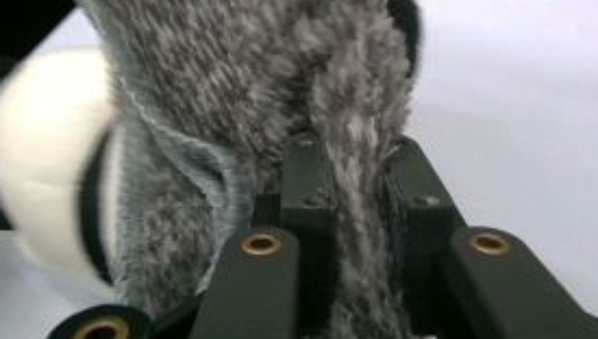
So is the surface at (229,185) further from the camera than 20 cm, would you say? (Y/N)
N.
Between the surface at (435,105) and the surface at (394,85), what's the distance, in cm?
approx 19.7 cm
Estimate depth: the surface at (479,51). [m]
Approximately 0.295 m.
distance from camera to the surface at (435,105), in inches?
The camera is 11.3 in from the surface at (435,105).
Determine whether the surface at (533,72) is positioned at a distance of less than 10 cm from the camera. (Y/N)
N.
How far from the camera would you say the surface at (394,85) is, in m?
About 0.101 m.
